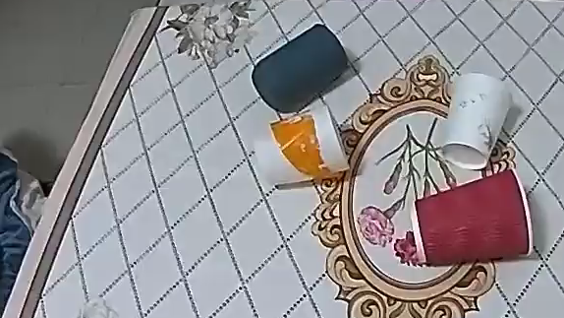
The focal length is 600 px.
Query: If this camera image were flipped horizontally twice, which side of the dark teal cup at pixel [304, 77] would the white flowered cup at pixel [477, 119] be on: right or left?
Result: right
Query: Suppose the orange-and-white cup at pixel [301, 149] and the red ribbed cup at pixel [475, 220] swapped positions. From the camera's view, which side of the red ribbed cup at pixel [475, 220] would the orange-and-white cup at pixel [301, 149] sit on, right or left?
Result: right
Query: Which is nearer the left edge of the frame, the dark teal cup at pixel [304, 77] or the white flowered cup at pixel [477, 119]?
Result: the dark teal cup
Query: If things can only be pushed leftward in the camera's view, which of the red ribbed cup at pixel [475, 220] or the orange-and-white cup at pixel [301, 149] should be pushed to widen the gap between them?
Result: the orange-and-white cup
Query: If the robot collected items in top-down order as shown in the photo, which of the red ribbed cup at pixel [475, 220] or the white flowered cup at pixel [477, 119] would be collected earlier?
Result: the white flowered cup
